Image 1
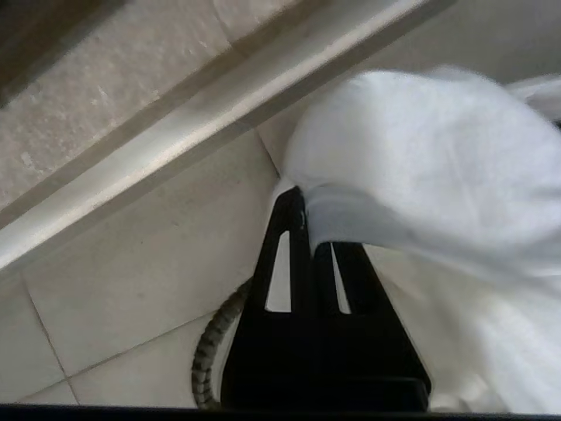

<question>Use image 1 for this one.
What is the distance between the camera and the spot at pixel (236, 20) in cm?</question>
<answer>32.3</answer>
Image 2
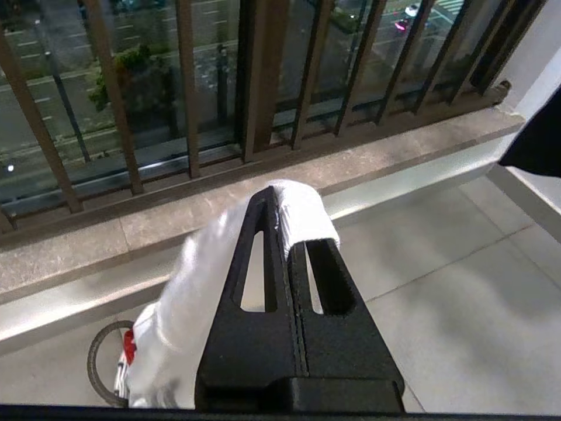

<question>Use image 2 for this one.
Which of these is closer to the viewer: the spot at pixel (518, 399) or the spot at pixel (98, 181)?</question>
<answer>spot at pixel (98, 181)</answer>
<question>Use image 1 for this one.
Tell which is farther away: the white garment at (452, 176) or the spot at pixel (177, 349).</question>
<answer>spot at pixel (177, 349)</answer>
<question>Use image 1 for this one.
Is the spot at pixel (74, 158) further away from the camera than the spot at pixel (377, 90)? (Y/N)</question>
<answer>Y</answer>
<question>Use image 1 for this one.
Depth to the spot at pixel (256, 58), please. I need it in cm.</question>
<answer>39.4</answer>
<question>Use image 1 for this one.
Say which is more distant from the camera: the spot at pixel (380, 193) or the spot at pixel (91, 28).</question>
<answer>spot at pixel (91, 28)</answer>
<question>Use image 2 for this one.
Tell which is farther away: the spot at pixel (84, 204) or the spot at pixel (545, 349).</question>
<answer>spot at pixel (545, 349)</answer>
